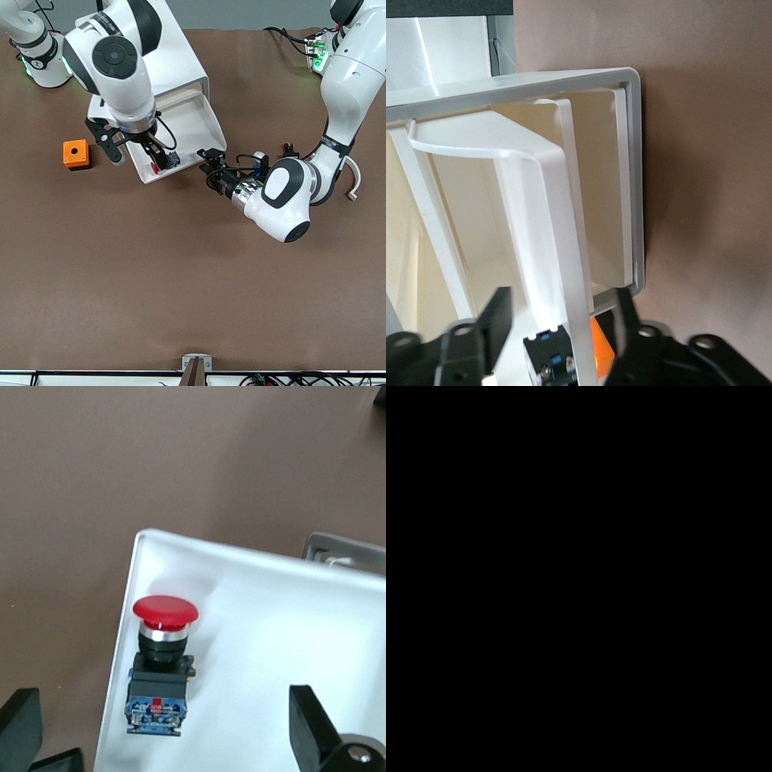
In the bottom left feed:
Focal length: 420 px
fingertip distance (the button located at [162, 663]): 8 centimetres
